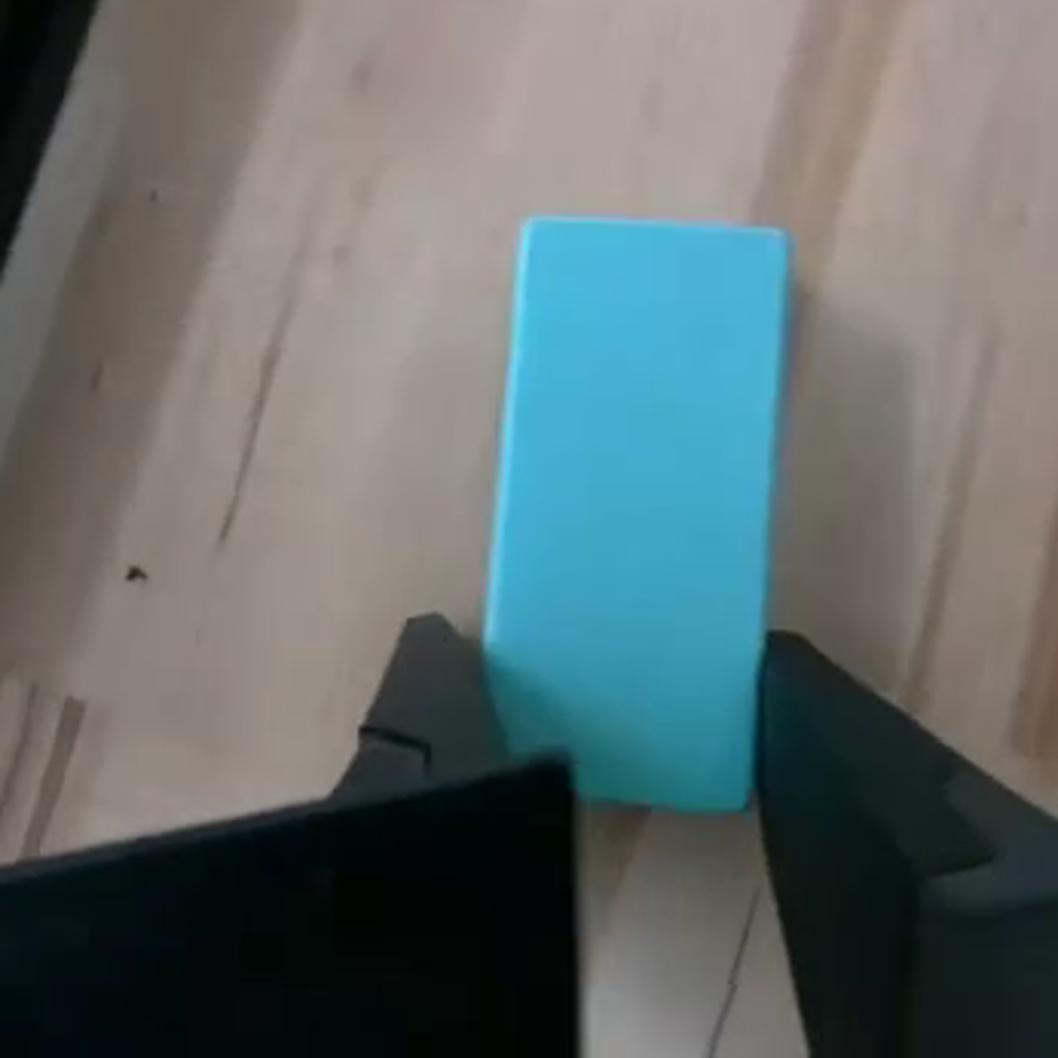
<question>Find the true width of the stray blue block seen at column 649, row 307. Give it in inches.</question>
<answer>~1.0 inches</answer>
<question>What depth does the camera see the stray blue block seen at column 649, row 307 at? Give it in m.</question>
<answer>~0.093 meters</answer>
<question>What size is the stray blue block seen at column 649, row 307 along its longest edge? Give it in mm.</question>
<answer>~54 millimeters</answer>
